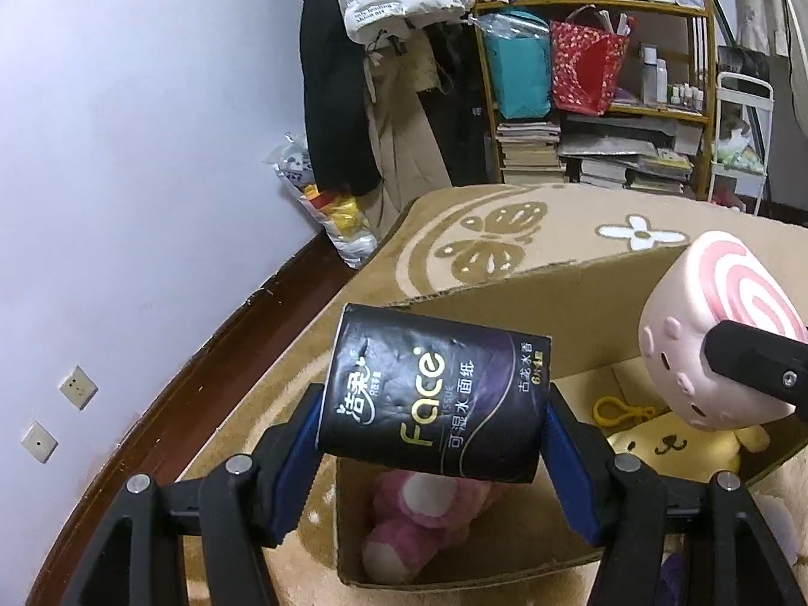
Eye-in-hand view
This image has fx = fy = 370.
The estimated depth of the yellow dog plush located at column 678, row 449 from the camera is 0.158 m.
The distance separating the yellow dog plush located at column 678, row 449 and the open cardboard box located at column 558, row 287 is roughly 0.119 m.
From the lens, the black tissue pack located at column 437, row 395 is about 0.098 m away.
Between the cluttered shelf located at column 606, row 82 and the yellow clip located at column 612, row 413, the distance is 0.906 m.
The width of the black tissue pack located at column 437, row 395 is 0.044 m.
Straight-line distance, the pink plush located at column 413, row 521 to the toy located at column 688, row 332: 0.128 m.
